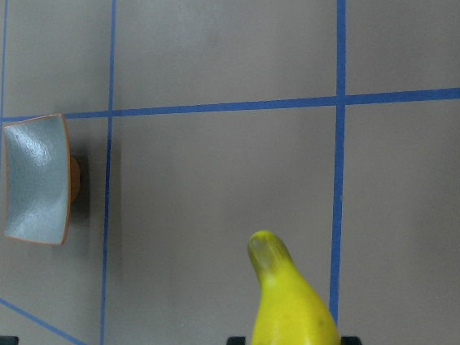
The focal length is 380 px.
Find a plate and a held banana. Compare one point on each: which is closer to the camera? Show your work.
Plate: pixel (37, 178), depth ≈ 63.5 cm
Held banana: pixel (291, 312), depth ≈ 15.1 cm
Comparison: 15.1 < 63.5
Closer: held banana
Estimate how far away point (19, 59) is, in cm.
80.4
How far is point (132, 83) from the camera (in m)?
0.592
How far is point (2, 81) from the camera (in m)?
0.849
